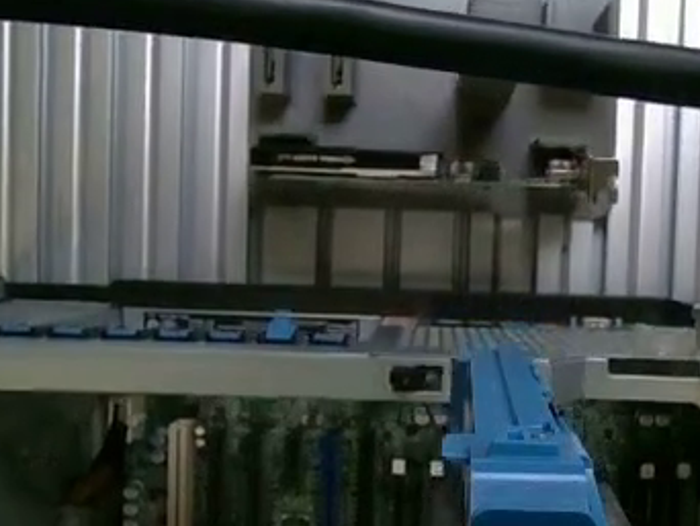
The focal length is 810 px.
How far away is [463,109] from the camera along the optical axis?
17.62 inches

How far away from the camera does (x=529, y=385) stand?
6.68 inches

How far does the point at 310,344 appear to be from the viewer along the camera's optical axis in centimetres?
32.0

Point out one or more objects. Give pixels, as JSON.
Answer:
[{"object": "black cable", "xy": [420, 31]}]

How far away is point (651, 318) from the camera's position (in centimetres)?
43.1

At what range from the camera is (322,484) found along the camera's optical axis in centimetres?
45.3

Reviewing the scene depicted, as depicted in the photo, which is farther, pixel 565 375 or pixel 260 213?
pixel 260 213

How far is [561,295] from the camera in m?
0.442

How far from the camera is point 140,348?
1.004 feet

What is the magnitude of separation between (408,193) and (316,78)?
8.0cm

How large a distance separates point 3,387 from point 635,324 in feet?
1.007

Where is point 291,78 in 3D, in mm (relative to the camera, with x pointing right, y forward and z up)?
(-31, 451, 101)

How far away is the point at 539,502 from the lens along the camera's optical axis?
0.111 m

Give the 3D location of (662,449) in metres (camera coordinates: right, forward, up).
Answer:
(0.175, 0.432, -0.105)

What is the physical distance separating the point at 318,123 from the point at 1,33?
0.620 feet

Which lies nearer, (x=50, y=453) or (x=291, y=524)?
(x=50, y=453)

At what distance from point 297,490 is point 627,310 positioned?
21.1cm

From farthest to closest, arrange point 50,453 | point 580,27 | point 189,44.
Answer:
point 189,44
point 580,27
point 50,453
